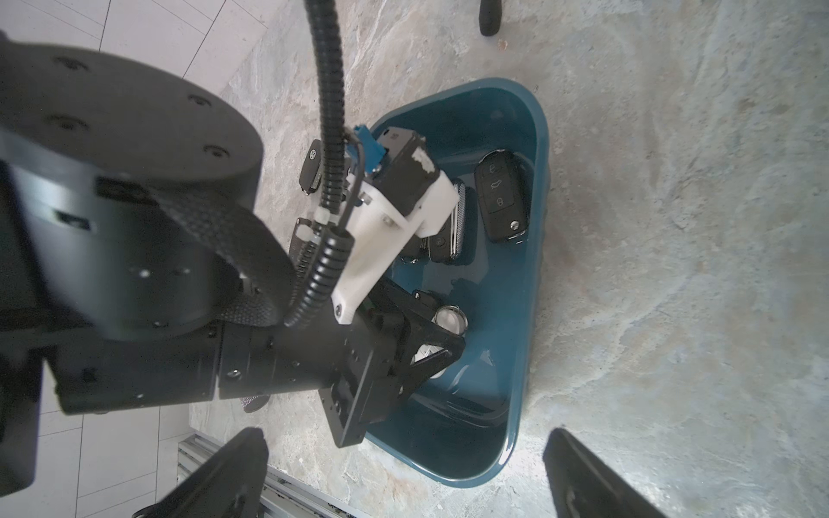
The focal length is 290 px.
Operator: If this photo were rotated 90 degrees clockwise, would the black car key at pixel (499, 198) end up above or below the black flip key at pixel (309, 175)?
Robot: below
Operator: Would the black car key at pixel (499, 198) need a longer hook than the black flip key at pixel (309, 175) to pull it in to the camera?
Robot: no
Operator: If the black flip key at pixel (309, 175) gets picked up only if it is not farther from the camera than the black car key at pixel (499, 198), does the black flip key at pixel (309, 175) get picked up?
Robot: no
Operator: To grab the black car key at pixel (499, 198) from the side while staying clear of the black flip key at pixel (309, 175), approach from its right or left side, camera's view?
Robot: right
